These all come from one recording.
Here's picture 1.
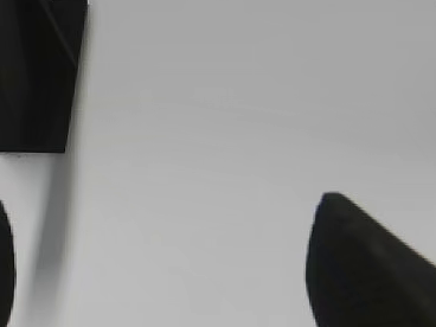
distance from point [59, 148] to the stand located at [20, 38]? 0.081 m
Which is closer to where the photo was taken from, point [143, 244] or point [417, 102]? point [143, 244]
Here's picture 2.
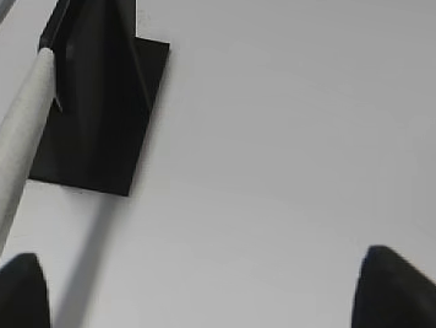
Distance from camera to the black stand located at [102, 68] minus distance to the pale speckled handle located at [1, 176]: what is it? 0.128 m
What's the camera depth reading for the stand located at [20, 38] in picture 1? 0.387 m
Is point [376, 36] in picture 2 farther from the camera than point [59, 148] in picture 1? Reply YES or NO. YES
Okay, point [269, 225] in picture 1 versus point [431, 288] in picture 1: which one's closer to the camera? point [431, 288] in picture 1
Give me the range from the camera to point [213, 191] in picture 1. 0.402 m
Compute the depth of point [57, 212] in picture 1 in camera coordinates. 0.382 m
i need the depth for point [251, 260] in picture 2 0.398 m
